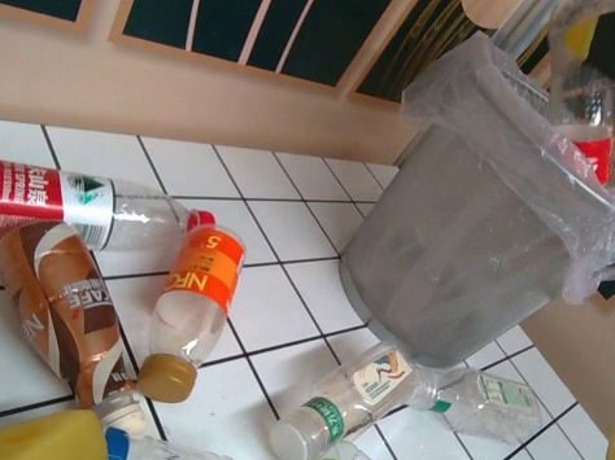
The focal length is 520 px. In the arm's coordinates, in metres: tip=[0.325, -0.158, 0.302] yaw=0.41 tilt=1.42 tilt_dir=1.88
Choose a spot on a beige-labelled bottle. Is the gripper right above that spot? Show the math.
Beige-labelled bottle: pixel (56, 287)
Going straight down, the gripper lands: below the image
Error right in the image ≈ -0.092 m
Error up in the image ≈ 0.206 m
Image right, in the arm's axes = (cos(yaw), sin(yaw)) = (cos(0.41), sin(0.41)) = (0.917, 0.399)
Image up, in the arm's axes = (-sin(yaw), cos(yaw)) = (-0.399, 0.917)
Move = error right * image right + error up * image up = -0.092 * (0.917, 0.399) + 0.206 * (-0.399, 0.917) = (-0.167, 0.152) m
Goal = tip + move = (0.325, -0.158) + (-0.167, 0.152) = (0.158, -0.006) m
Distance to move = sqrt((-0.167)^2 + 0.152^2) = 0.226 m
Lined up (within 0.02 m)? 0.226 >= 0.02, so no
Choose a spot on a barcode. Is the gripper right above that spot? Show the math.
Barcode: pixel (90, 233)
Going straight down, the gripper lands: below the image
Error right in the image ≈ -0.096 m
Error up in the image ≈ 0.281 m
Image right, in the arm's axes = (cos(yaw), sin(yaw)) = (cos(0.41), sin(0.41)) = (0.917, 0.399)
Image up, in the arm's axes = (-sin(yaw), cos(yaw)) = (-0.399, 0.917)
Move = error right * image right + error up * image up = -0.096 * (0.917, 0.399) + 0.281 * (-0.399, 0.917) = (-0.200, 0.219) m
Goal = tip + move = (0.325, -0.158) + (-0.200, 0.219) = (0.125, 0.061) m
Distance to move = sqrt((-0.200)^2 + 0.219^2) = 0.297 m
Lined up (within 0.02 m)? 0.297 >= 0.02, so no
